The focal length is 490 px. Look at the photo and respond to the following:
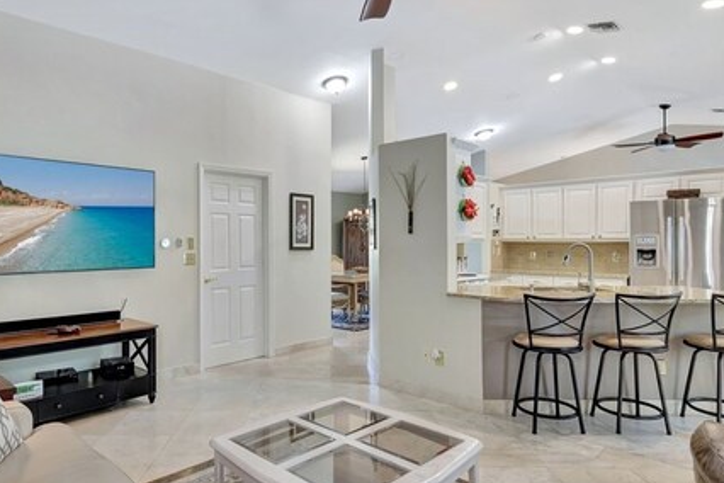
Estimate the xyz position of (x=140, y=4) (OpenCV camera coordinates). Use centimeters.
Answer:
(-160, -170, 340)

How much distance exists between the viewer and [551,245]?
8.37 meters

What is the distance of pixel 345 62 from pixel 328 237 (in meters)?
1.98

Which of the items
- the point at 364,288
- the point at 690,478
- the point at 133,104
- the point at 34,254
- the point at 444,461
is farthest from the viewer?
the point at 364,288

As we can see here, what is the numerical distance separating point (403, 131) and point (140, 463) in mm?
5374

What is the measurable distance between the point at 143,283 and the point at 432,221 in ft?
8.28

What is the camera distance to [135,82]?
13.1 ft

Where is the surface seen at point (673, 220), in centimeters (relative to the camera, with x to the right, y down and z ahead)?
(392, -26, 661)

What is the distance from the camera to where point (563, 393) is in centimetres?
380

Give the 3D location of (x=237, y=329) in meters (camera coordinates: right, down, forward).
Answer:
(-1.30, 0.91, 4.90)

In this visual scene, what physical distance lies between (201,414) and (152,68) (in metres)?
2.92

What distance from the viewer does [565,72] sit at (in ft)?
17.8

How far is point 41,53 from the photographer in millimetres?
3448

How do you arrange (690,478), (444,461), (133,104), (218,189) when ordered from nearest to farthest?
(444,461)
(690,478)
(133,104)
(218,189)

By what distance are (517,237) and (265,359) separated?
203 inches

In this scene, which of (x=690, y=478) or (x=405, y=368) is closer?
(x=690, y=478)

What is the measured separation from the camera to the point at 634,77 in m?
5.59

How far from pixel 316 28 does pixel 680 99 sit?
487 centimetres

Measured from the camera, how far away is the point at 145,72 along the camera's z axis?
406cm

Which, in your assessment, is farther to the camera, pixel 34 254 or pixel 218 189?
pixel 218 189

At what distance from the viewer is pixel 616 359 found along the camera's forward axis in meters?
3.79

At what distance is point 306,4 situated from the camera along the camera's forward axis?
3.66 metres

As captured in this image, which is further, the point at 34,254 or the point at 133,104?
the point at 133,104
